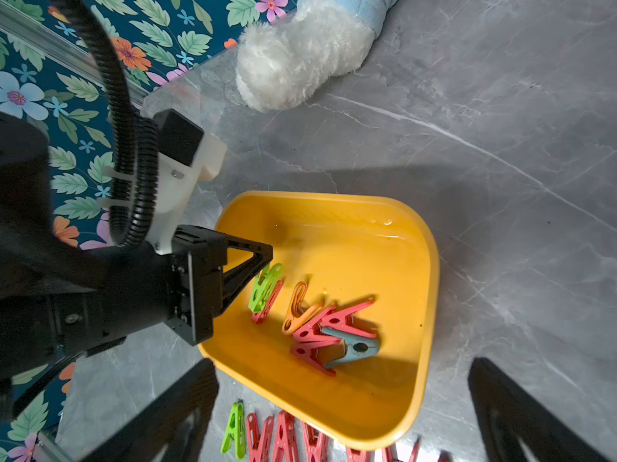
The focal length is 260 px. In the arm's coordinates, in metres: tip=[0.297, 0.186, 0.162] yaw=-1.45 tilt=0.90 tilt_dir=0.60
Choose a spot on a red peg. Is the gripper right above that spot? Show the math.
Red peg: at (259, 445)
Where the gripper would land: (424, 341)
Offset right in the picture ≈ -0.170 m
Offset up in the picture ≈ -0.101 m
Picture right, in the arm's axes = (cos(yaw), sin(yaw)) = (cos(-1.45), sin(-1.45)) = (0.121, -0.993)
Picture up, in the arm's axes = (-sin(yaw), cos(yaw)) = (0.993, 0.121)
Move = offset right * picture right + offset up * picture up = -0.170 * (0.121, -0.993) + (-0.101) * (0.993, 0.121) = (-0.121, 0.157) m
New position = tip + move = (0.297, 0.186) + (-0.121, 0.157) = (0.176, 0.343) m
Distance to move = sqrt((-0.121)^2 + 0.157^2) = 0.198 m
Lined up (within 0.02 m)? 0.198 >= 0.02, so no
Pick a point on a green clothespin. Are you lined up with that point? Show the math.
Green clothespin: at (264, 284)
Where the gripper would land: (424, 341)
Offset right in the picture ≈ -0.164 m
Offset up in the picture ≈ 0.048 m
Picture right, in the arm's axes = (cos(yaw), sin(yaw)) = (cos(-1.45), sin(-1.45)) = (0.121, -0.993)
Picture up, in the arm's axes = (-sin(yaw), cos(yaw)) = (0.993, 0.121)
Move = offset right * picture right + offset up * picture up = -0.164 * (0.121, -0.993) + 0.048 * (0.993, 0.121) = (0.028, 0.169) m
New position = tip + move = (0.297, 0.186) + (0.028, 0.169) = (0.325, 0.355) m
Distance to move = sqrt(0.028^2 + 0.169^2) = 0.171 m
Lined up (within 0.02 m)? 0.171 >= 0.02, so no
